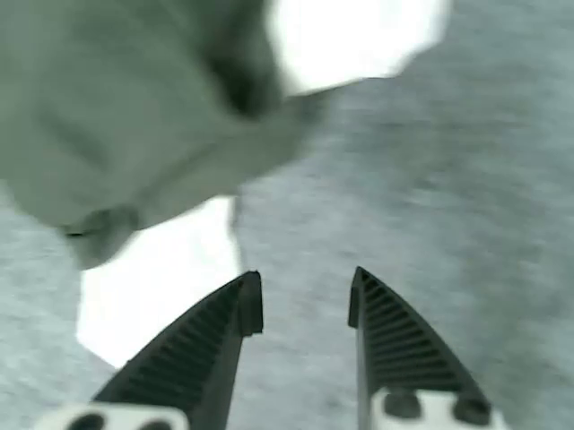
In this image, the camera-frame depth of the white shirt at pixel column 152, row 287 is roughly 201 mm.
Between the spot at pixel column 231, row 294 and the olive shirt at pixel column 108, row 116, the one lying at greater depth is the olive shirt at pixel column 108, row 116.
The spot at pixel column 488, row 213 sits 222 mm from the camera.
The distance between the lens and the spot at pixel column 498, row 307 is 232 mm.
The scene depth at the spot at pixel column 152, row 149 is 157 mm.
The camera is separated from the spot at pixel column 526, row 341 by 235 mm.
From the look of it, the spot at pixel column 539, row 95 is 210 mm from the camera.
